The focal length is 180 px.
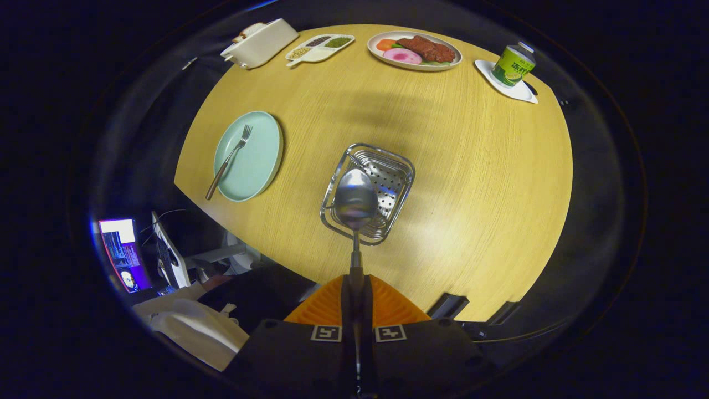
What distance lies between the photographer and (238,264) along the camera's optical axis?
137.9cm

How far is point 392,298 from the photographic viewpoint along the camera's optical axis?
0.333ft

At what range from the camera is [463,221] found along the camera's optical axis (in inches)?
9.63

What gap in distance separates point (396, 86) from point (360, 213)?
27.6cm

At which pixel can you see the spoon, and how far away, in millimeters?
[355, 205], 162 millimeters

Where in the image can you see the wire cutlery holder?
(388, 172)

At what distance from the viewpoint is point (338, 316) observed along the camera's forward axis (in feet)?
0.27

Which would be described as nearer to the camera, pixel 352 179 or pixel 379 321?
pixel 379 321

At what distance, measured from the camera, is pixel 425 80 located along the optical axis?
0.24 metres

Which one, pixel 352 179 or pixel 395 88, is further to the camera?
pixel 395 88

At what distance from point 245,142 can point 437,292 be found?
1.649 feet

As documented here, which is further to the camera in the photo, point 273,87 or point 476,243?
point 273,87

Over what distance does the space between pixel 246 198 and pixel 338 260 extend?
21.4 cm

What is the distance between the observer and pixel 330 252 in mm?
295

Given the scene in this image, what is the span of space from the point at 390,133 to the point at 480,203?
188 millimetres

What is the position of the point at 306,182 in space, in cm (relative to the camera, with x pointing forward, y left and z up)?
(29.4, 8.8, 4.8)

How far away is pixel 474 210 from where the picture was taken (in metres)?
0.24

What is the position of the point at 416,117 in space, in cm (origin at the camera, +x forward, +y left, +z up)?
(24.8, -9.2, 16.5)

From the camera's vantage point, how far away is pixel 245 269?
53.23 inches
